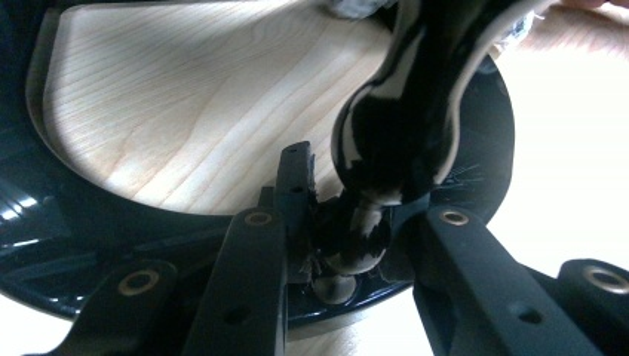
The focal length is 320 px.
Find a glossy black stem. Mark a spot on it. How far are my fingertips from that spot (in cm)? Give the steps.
Where the fingertips would meet: at (343, 183), depth ≈ 11.2 cm
Glossy black stem: at (396, 128), depth ≈ 6.2 cm
Forward = object depth − fingertip depth = 6.2 − 11.2 = -5.0 cm
Right of the fingertips ≈ 0.6 cm
Down from the fingertips ≈ -1.2 cm
Total distance = √(forward² + right² + down²) = √((-5.0)² + 0.6² + (-1.2)²) = 5.2 cm
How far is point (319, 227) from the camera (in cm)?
8.9
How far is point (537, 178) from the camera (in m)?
0.144
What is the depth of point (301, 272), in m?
0.083
